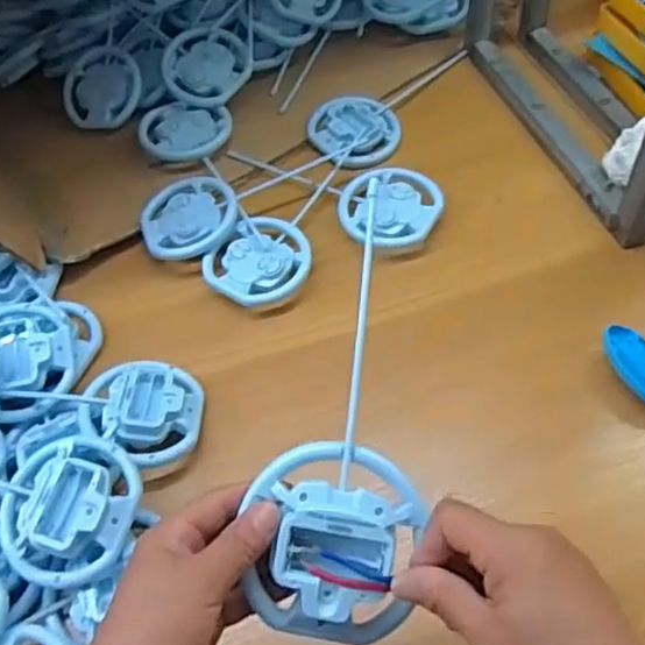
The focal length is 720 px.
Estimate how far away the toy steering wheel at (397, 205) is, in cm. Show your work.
Edges: (337, 210), (443, 210)
Real size ≈ 10.7 cm
Apparent size = 443 − 337 = 106 px
Depth = focal length × real size ÷ apparent size = 720 × 10.7 ÷ 106 = 72.7 cm
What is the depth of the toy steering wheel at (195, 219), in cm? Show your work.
Edges: (139, 217), (239, 217)
Real size ≈ 10.3 cm
Apparent size = 239 − 139 = 100 px
Depth = focal length × real size ÷ apparent size = 720 × 10.3 ÷ 100 = 74.2 cm
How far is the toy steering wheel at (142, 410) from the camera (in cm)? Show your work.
Edges: (80, 399), (205, 399)
Real size ≈ 10.5 cm
Apparent size = 205 − 80 = 125 px
Depth = focal length × real size ÷ apparent size = 720 × 10.5 ÷ 125 = 60.5 cm
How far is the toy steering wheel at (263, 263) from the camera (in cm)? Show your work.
Edges: (296, 226), (227, 299)
Real size ≈ 9.8 cm
Apparent size = √((296 − 227)² + (299 − 226)²) = 100 px
Depth = focal length × real size ÷ apparent size = 720 × 9.8 ÷ 100 = 70.6 cm
